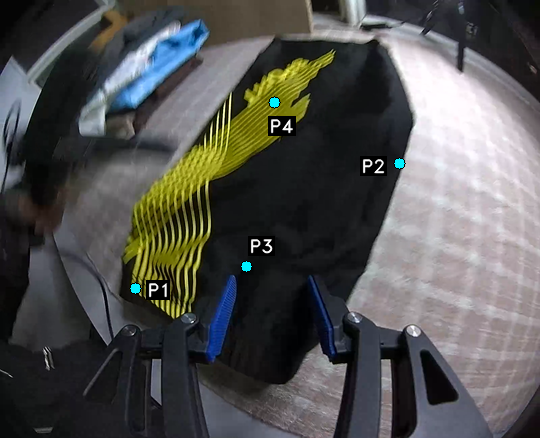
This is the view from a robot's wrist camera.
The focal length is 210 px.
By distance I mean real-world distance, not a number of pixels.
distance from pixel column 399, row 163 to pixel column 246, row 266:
15cm
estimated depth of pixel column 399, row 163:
15cm
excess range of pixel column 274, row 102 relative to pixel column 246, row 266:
5cm
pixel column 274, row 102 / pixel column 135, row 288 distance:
23cm
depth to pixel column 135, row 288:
15cm
